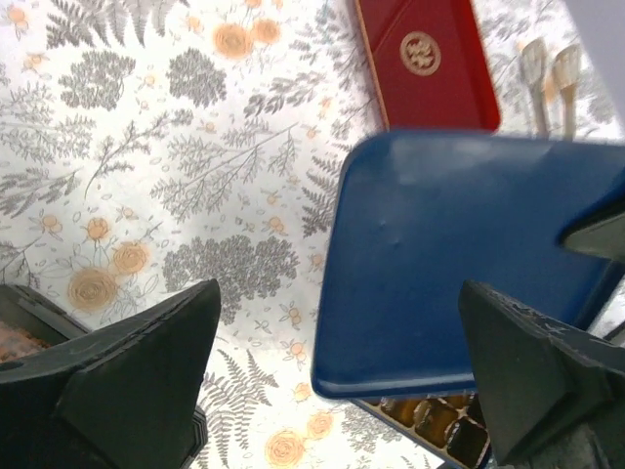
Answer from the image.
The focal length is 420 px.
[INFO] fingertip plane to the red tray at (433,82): 408 millimetres
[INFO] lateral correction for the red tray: 109 millimetres to the right
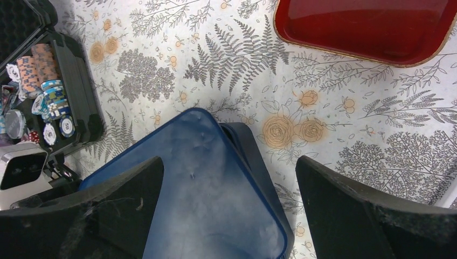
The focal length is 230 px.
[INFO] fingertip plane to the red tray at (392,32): 152 millimetres
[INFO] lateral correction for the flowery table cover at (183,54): 71 millimetres to the left
